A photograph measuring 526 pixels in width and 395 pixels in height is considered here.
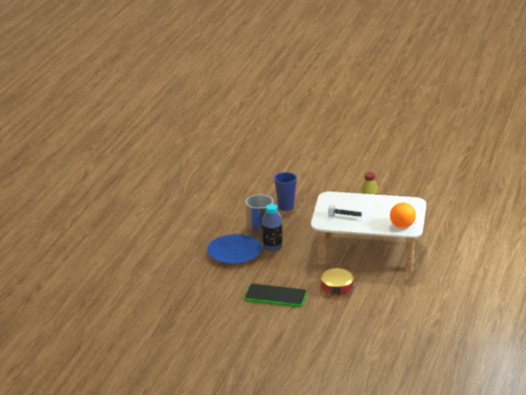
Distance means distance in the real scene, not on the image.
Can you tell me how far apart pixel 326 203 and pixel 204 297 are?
1.465 ft

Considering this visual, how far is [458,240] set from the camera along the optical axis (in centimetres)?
362.7

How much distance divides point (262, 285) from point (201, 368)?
37.2cm

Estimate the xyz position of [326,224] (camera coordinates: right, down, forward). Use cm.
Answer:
(17.0, 7.1, 349.1)

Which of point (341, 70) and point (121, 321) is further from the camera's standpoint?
point (341, 70)

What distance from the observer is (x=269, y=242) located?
358.5cm

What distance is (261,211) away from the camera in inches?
142.70

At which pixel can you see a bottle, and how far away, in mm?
[272, 229], 3564 mm

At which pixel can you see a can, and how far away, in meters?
[337,281], 3.395 meters

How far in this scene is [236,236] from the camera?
11.959 ft

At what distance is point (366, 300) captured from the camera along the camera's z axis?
11.083 feet

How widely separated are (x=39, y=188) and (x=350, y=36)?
151.7 cm

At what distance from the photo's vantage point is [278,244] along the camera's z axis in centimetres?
359.4

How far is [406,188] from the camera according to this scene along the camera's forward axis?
388.9 centimetres

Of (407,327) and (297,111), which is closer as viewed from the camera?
(407,327)

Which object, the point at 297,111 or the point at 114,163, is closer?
the point at 114,163

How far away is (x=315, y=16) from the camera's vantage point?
509.7 centimetres

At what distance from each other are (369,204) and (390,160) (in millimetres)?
496

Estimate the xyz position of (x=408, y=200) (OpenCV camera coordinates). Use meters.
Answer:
(0.401, 0.008, 3.593)
